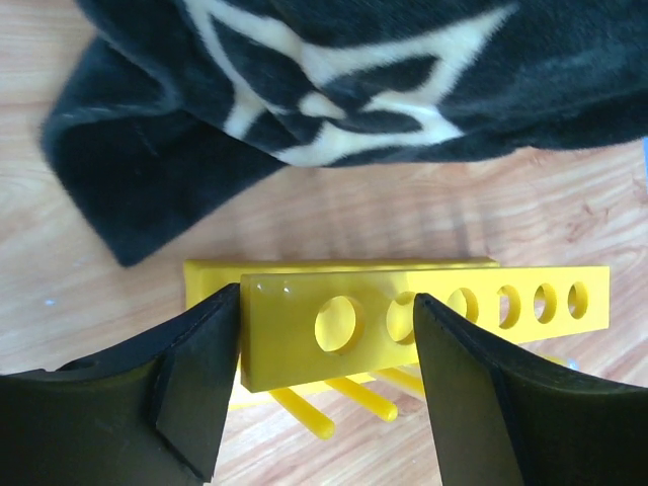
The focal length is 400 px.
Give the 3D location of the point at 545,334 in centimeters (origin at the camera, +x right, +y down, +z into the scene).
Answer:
(11.4, 4.7, 20.8)

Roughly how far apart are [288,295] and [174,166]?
0.310 ft

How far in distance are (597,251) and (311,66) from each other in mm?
398

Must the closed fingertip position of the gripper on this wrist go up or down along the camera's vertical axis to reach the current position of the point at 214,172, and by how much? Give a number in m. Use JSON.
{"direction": "up", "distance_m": 0.054}

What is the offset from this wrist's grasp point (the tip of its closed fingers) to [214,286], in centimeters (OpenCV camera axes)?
(-5.2, -0.1, 3.1)

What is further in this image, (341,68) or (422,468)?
(422,468)

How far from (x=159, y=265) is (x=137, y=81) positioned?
8.6 centimetres

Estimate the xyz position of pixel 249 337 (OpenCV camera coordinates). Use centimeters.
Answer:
(-2.6, 2.9, 12.6)

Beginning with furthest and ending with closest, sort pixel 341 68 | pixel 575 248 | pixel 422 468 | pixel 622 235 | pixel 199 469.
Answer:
pixel 622 235, pixel 575 248, pixel 422 468, pixel 341 68, pixel 199 469

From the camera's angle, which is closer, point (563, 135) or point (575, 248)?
point (563, 135)

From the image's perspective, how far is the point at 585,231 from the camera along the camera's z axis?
40.0 centimetres

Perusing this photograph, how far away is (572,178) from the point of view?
1.270 feet

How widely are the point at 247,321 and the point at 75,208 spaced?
0.111 metres

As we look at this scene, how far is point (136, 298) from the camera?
7.57 inches

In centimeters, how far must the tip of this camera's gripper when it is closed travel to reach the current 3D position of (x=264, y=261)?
8.5

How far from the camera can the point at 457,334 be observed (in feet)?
0.324

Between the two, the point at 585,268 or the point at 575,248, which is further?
the point at 575,248

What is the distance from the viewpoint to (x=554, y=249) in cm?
37.2

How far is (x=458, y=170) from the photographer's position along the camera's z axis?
30.5 cm

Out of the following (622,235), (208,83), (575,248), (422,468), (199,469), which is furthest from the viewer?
(622,235)

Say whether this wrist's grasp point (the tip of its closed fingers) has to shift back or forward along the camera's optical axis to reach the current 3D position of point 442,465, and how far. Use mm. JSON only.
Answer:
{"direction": "back", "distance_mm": 43}

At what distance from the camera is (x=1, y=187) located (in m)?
0.166

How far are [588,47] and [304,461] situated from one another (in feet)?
0.805

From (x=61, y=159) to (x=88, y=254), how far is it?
44 millimetres

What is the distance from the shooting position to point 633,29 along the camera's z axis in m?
0.115

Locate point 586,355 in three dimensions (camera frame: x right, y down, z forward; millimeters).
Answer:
(264, 112, 402)

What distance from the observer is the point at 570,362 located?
386 millimetres
